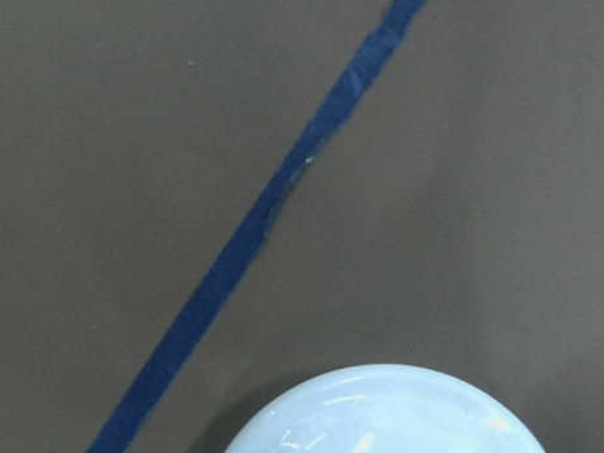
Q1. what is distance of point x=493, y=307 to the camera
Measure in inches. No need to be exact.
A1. Approximately 7 inches.

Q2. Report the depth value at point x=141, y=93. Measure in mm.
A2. It's roughly 186 millimetres from the lens.

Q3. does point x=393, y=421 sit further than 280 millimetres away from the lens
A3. no

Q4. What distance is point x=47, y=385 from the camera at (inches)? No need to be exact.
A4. That's 7 inches.

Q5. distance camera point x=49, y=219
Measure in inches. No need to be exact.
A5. Somewhere near 7 inches.

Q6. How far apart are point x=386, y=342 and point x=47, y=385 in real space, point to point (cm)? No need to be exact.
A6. I'd say 10 centimetres.

